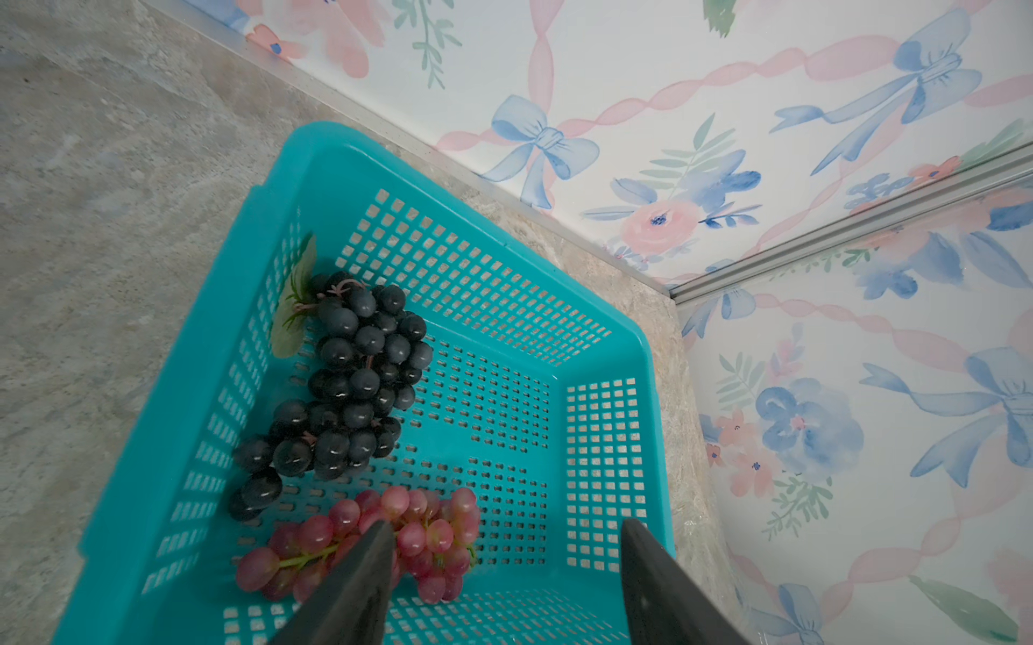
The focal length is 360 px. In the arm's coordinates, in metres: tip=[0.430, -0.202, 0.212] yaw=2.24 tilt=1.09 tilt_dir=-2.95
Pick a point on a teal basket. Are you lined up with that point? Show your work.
Teal basket: at (532, 420)
Where the gripper would land if it went straight down: (321, 522)
Gap right in the picture ≈ 0.200 m
Gap up in the picture ≈ 0.085 m
Picture right, in the arm's axes = (cos(yaw), sin(yaw)) = (cos(2.24), sin(2.24)) = (-0.620, 0.784)
Picture up, in the arm's axes = (-sin(yaw), cos(yaw)) = (-0.784, -0.620)
Move = gap right * picture right + gap up * picture up = 0.200 * (-0.620, 0.784) + 0.085 * (-0.784, -0.620) = (-0.191, 0.104) m
Target = tip + move = (0.430, -0.202) + (-0.191, 0.104) = (0.239, -0.098) m
Length of the move = sqrt((-0.191)^2 + 0.104^2) = 0.217 m
Lined up (within 0.02 m)? 0.217 >= 0.02, so no
